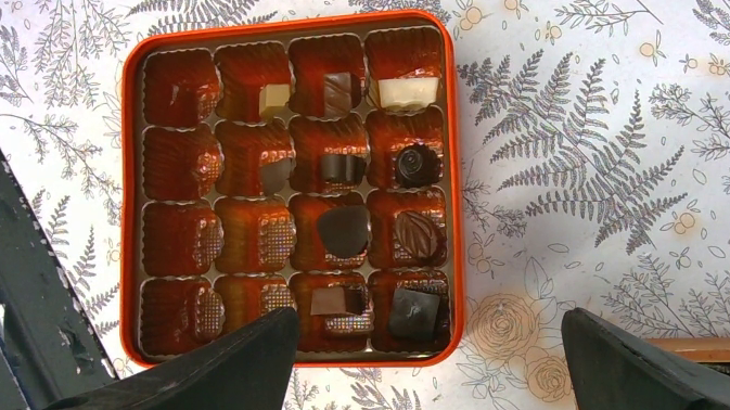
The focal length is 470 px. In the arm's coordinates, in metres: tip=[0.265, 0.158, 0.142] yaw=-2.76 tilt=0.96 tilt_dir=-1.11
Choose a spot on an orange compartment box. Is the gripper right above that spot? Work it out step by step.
Orange compartment box: pixel (291, 212)
Spot straight below the gripper: (451, 312)
Error right in the image ≈ -0.089 m
Error up in the image ≈ 0.055 m
Image right, in the arm's axes = (cos(yaw), sin(yaw)) = (cos(-2.76), sin(-2.76)) = (-0.928, -0.372)
Image up, in the arm's axes = (-sin(yaw), cos(yaw)) = (0.372, -0.928)
Move = error right × image right + error up × image up = -0.089 × (-0.928, -0.372) + 0.055 × (0.372, -0.928) = (0.103, -0.018) m
Goal = tip + move = (0.265, 0.158) + (0.103, -0.018) = (0.368, 0.140) m
Distance to move = √(0.103² + (-0.018)²) = 0.105 m
Lined up (within 0.02 m)? 0.105 ≥ 0.02, so no
